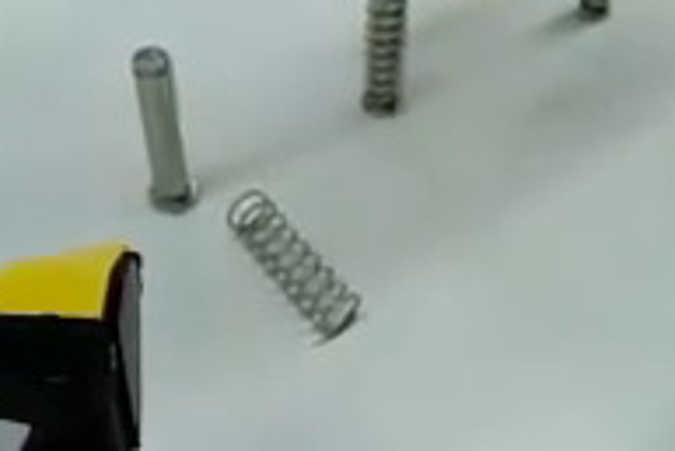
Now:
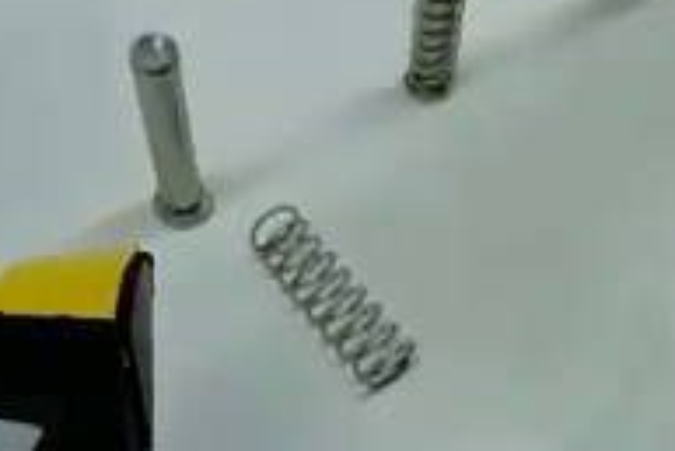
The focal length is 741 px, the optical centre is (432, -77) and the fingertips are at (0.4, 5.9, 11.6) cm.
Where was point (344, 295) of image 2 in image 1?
[306, 265]
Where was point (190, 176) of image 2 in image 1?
[180, 170]
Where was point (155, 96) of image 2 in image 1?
[152, 97]
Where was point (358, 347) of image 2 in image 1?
[316, 306]
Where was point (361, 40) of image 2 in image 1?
[324, 65]
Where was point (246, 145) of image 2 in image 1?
[227, 151]
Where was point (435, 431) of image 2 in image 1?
[410, 407]
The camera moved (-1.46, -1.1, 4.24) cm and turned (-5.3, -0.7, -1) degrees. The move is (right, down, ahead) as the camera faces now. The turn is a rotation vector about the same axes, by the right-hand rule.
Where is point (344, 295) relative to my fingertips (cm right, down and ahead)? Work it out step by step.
Match in image 1: (306, 265)
Lens distortion: large, but it mostly cancels out here
With the camera's turn undone = (306, 265) rotated by (5.3, 0.7, 1) degrees = (315, 182)
Shift in y = 182 - 295 = -113 px
Pixels from centre = 182 - (-77) = 259 px
Depth = (focal length * move down - pixels from centre * move ahead) / shift = (741 * (-1.1) - 259 * 4.24) / (-113) = (-815.1 - 1098.16) / (-113) = -1913.26 / (-113) = 16.9 cm
Right of the camera: about -2.2 cm
Down from the camera: about 9.3 cm
Offset = (right, down, depth) - fingertips = (-2.2, 9.3, 16.9) - (0.4, 5.9, 11.6) = (-2.6, 3.4, 5.3) cm
Between the fingers? no
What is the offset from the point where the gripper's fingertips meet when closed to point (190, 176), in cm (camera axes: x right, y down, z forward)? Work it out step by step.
Match in image 1: (180, 170)
Lens distortion: large, but it mostly cancels out here
With the camera's turn undone = (180, 170) rotated by (5.3, 0.7, 1) degrees = (193, 91)
Shift in y = 91 - 176 = -85 px
Pixels from centre = 91 - (-77) = 168 px
Depth = (focal length * move down - pixels from centre * move ahead) / shift = (741 * (-1.1) - 168 * 4.24) / (-85) = (-815.1 - 712.32) / (-85) = -1527.42 / (-85) = 18.0 cm
Right of the camera: about -6.4 cm
Down from the camera: about 6.7 cm
Offset = (right, down, depth) - fingertips = (-6.4, 6.7, 18.0) - (0.4, 5.9, 11.6) = (-6.8, 0.8, 6.4) cm
Between the fingers? no
